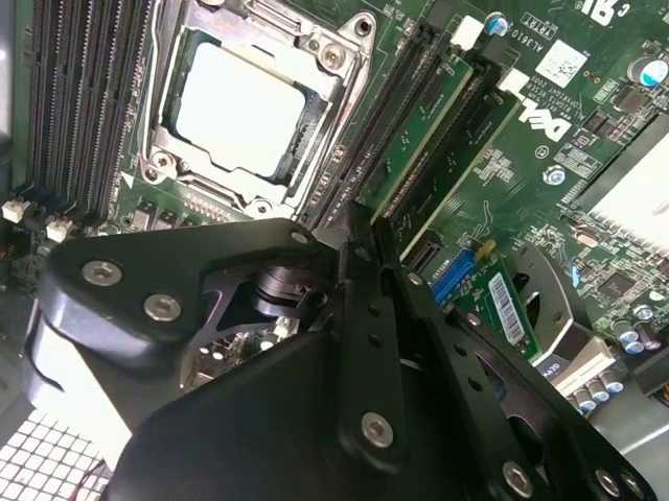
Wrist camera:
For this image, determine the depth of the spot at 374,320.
Depth: 9 cm.
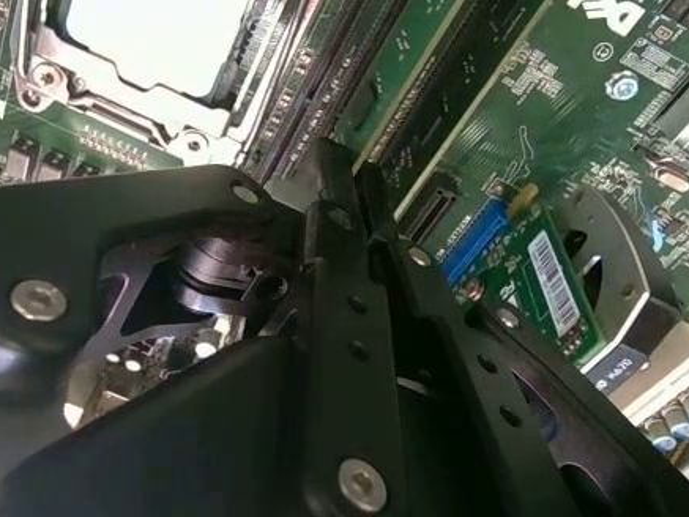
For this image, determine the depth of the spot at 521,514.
Depth: 7 cm.
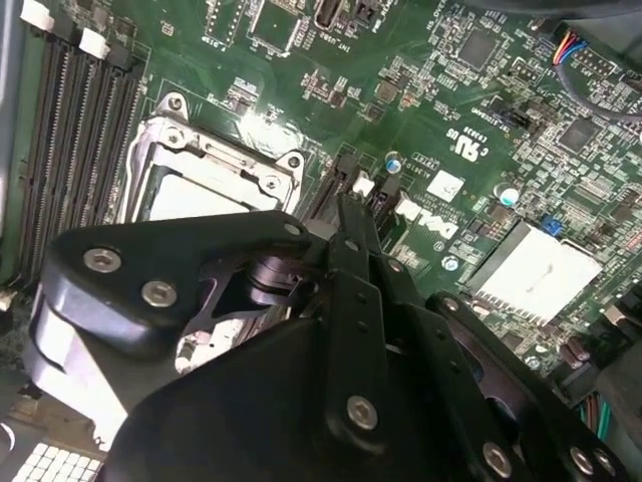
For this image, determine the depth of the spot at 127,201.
Depth: 19 cm.
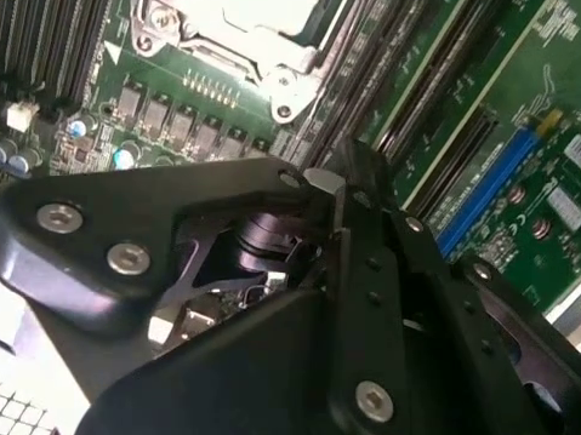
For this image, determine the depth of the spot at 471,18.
Depth: 16 cm.
